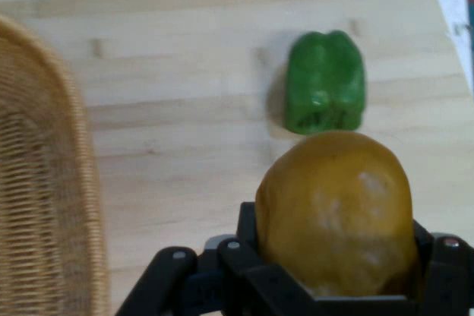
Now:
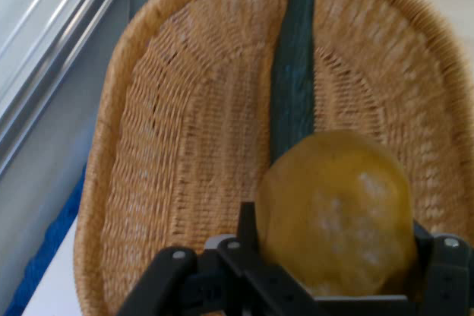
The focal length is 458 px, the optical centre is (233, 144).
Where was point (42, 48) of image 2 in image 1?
out of view
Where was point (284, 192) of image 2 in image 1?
moved
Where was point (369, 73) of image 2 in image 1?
[30, 113]
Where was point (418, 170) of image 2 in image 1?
[74, 203]
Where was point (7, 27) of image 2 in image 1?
out of view
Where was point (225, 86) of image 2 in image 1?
out of view
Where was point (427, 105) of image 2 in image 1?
[72, 138]
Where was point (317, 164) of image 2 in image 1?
moved
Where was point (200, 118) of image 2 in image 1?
out of view
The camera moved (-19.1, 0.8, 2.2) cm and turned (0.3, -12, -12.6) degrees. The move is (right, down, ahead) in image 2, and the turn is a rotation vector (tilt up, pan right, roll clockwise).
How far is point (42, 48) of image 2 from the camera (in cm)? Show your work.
In image 1: out of view, so can't triangulate
Estimated depth ≈ 47.4 cm
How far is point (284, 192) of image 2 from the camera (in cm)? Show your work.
In image 1: it moved, so can't triangulate
Estimated depth ≈ 14.9 cm
